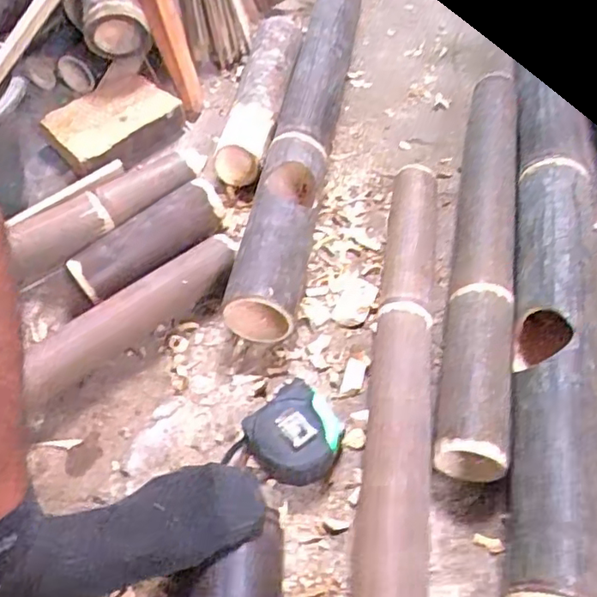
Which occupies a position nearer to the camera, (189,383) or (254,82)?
(189,383)

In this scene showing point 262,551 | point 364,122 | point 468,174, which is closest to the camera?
point 262,551

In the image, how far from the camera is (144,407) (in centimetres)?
61.2

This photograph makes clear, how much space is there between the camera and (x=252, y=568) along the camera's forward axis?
0.433 meters

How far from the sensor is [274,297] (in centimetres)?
58.6

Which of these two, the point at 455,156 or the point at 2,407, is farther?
the point at 455,156

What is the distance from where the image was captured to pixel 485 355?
0.540 metres

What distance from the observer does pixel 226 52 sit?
0.961 metres

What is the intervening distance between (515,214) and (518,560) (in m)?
0.383

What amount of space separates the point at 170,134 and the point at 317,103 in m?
0.207

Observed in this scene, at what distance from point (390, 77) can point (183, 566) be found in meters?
0.805

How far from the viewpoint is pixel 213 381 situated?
24.30 inches

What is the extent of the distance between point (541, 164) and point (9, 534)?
0.630 m

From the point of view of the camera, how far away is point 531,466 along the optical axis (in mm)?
477

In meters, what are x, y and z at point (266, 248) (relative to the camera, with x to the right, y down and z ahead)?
(-0.033, -0.051, 0.622)

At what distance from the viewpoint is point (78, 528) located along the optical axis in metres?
0.450

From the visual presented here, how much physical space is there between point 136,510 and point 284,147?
17.57 inches

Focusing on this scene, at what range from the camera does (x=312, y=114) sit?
76.7 cm

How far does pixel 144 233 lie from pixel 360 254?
248 mm

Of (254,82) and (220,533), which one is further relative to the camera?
(254,82)

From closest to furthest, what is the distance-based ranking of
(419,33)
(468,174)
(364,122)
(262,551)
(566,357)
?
(262,551), (566,357), (468,174), (364,122), (419,33)

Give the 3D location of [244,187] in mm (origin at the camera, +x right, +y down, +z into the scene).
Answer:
(-68, -140, 766)

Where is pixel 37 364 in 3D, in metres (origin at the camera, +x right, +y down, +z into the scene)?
(-0.244, 0.062, 0.568)
